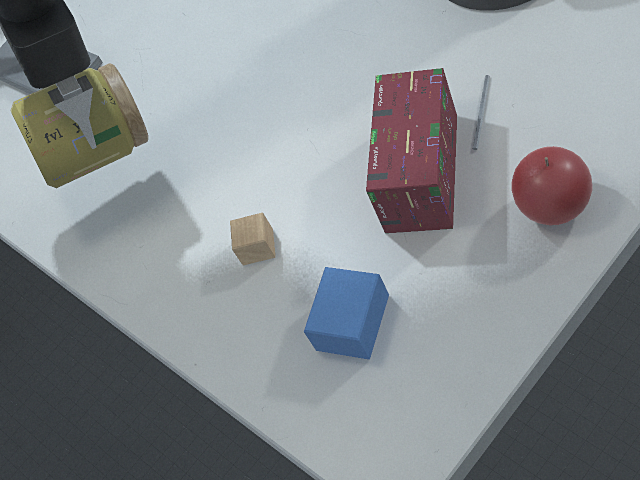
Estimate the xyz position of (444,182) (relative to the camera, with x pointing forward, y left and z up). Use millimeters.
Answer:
(955, -107, 49)

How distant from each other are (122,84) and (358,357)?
31.6 centimetres

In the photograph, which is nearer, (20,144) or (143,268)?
(143,268)

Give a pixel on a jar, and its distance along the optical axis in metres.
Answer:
[66,137], 0.966 metres

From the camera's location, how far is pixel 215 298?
1.01 meters

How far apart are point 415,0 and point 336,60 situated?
0.10 metres

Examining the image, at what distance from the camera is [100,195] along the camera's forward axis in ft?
3.67

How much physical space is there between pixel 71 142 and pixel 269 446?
957 millimetres

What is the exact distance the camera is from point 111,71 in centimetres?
98.9

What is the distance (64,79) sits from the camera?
2.972 ft

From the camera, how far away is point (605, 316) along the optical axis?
5.805 ft

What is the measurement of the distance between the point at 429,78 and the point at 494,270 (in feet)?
0.59

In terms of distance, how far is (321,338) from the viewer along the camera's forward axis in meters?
0.93

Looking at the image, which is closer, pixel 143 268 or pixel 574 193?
pixel 574 193

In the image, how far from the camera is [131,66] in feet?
3.94

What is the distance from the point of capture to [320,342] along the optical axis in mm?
936

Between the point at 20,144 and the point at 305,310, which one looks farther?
the point at 20,144

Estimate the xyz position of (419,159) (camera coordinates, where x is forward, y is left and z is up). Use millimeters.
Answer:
(942, -84, 68)
